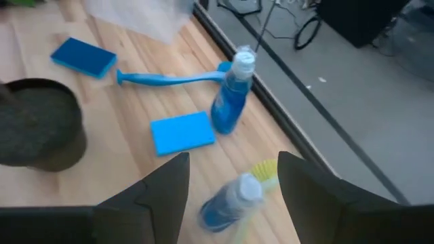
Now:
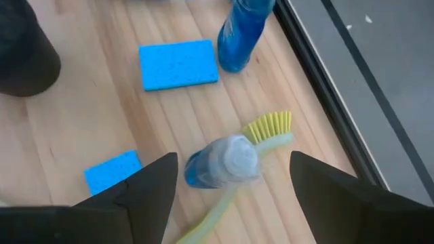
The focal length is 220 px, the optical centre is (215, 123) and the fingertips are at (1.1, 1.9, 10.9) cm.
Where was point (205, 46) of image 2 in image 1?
[202, 116]
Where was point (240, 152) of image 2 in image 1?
[250, 184]
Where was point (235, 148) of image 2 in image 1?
[246, 182]
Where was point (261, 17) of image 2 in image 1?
[244, 95]
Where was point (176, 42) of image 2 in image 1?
[179, 115]
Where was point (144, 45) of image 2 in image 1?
[154, 120]
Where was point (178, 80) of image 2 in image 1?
[184, 144]
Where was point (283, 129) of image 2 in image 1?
[271, 174]
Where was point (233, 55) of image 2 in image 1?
[225, 122]
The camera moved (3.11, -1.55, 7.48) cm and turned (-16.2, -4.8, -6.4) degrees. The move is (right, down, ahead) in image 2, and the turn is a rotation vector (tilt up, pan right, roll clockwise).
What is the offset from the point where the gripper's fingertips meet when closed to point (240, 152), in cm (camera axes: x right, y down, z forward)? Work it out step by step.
Match in image 1: (250, 184)
Lens distortion: small
Corrected for the turn = (250, 184) rotated by (16.2, 4.8, 6.4) degrees = (264, 125)
Shift in y = 125 - 152 = -27 px
Pixels from centre = 125 - 123 = 2 px
Depth = (focal length * move down - pixels from centre * move ahead) / shift = (220 * (-1.55) - 2 * 7.48) / (-27) = (-341 - 14.96) / (-27) = -355.96 / (-27) = 13.2 cm
Right of the camera = (x - centre x) * depth / focal length = (240 - 215) * 13.2 / 220 = 1.5 cm
Down from the camera = (y - centre y) * depth / focal length = (152 - 123) * 13.2 / 220 = 1.7 cm
From the fingertips = (right, down, depth) - fingertips = (1.5, 1.7, 13.2) - (1.1, 1.9, 10.9) = (0.4, -0.2, 2.3) cm
If I closed now, would that point be between the fingertips? no
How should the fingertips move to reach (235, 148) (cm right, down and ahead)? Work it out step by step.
Match in image 1: (246, 182)
Lens distortion: small
Corrected for the turn = (246, 182) rotated by (16.2, 4.8, 6.4) degrees = (260, 123)
Shift in x = 260 - 235 = 25 px
Pixels from centre = 260 - 215 = 45 px
Depth = (focal length * move right - pixels from centre * move ahead) / shift = (220 * 3.11 - 45 * 7.48) / 25 = (684.2 - 336.6) / 25 = 347.6 / 25 = 13.9 cm
Right of the camera = (x - centre x) * depth / focal length = (235 - 215) * 13.9 / 220 = 1.3 cm
Down from the camera = (y - centre y) * depth / focal length = (148 - 123) * 13.9 / 220 = 1.6 cm
From the fingertips = (right, down, depth) - fingertips = (1.3, 1.6, 13.9) - (1.1, 1.9, 10.9) = (0.2, -0.3, 3.0) cm
If I closed now, would that point be between the fingertips? no
